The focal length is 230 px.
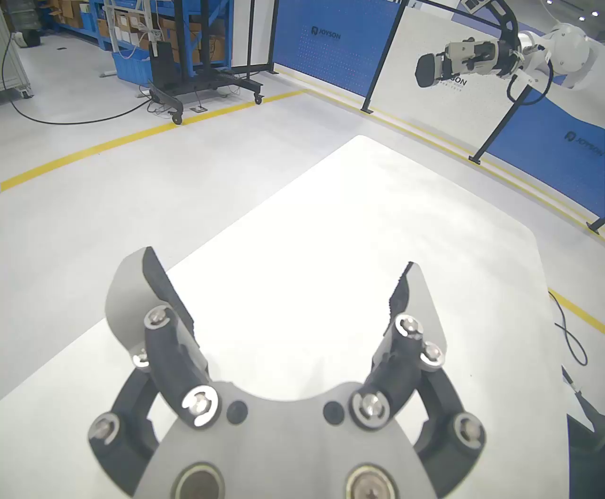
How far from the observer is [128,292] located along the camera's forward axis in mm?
82

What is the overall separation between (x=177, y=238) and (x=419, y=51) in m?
2.988

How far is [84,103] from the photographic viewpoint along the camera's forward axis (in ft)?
5.774

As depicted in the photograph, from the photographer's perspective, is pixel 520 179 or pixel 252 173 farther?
pixel 520 179

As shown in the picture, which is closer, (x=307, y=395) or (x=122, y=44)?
(x=307, y=395)

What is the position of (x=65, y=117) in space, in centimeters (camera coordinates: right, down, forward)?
(-172.3, -105.0, 158.6)

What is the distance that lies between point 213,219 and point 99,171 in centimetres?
78.0

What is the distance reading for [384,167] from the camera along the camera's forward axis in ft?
2.053

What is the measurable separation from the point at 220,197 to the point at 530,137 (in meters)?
3.123

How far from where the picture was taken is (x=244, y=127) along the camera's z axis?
194.9 cm

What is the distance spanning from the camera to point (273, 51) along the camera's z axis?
9.856 ft

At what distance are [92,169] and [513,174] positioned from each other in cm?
389.9

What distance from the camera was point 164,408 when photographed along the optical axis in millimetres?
205

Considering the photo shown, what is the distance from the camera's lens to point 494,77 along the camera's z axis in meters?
1.980

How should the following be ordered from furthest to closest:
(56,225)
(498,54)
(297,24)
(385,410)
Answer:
(297,24), (56,225), (498,54), (385,410)

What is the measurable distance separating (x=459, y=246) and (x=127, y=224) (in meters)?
1.311

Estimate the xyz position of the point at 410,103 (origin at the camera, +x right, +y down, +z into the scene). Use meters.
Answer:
(1.422, -1.761, 2.549)

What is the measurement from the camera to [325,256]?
1.221ft

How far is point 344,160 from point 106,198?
125.3cm

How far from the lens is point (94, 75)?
2.149m

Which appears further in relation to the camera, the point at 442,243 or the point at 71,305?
the point at 71,305

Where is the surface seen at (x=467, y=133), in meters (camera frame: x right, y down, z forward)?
(2.016, -1.356, 2.423)

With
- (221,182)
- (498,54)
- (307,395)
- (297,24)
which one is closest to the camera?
(307,395)
